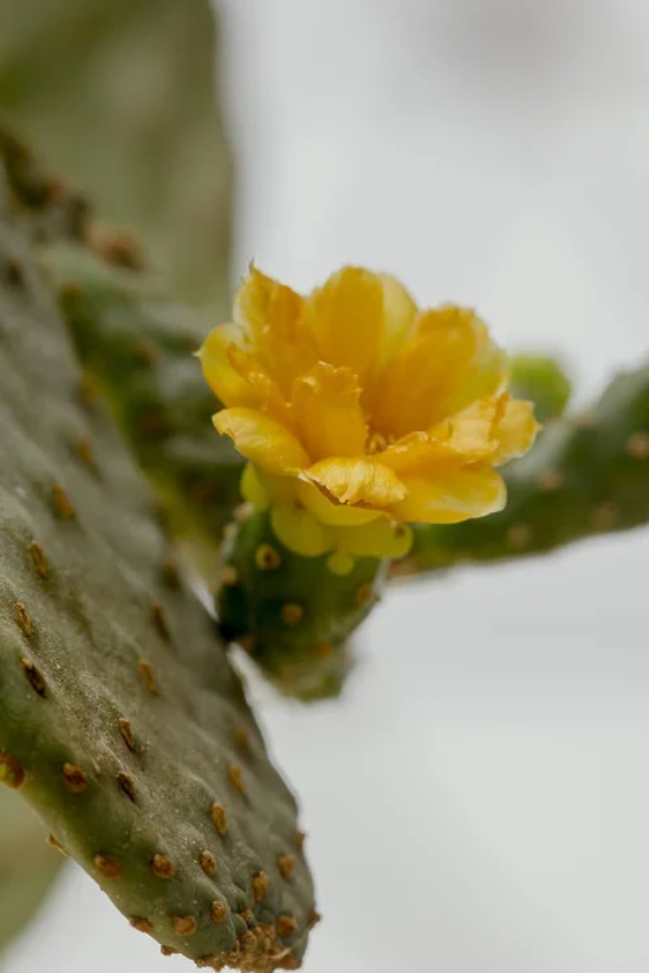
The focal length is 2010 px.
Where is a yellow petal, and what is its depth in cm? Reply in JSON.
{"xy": [438, 372], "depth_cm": 34.0}
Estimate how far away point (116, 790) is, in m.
0.295
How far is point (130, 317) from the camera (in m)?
0.466
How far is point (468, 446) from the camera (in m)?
0.323
